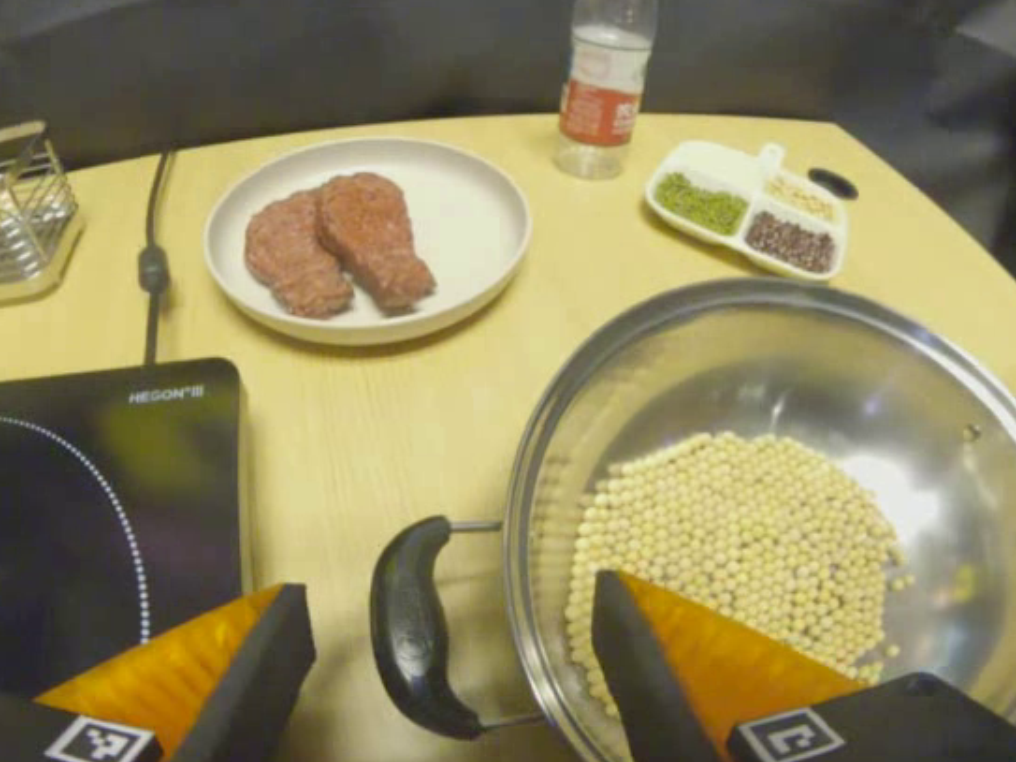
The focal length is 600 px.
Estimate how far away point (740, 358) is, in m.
0.276
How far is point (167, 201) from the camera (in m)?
0.448
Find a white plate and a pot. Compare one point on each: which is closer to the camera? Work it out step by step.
White plate: at (468, 206), depth: about 43.2 cm
Pot: at (751, 356), depth: about 27.6 cm
Depths: 27.6 < 43.2
Closer: pot
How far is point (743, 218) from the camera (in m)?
0.417
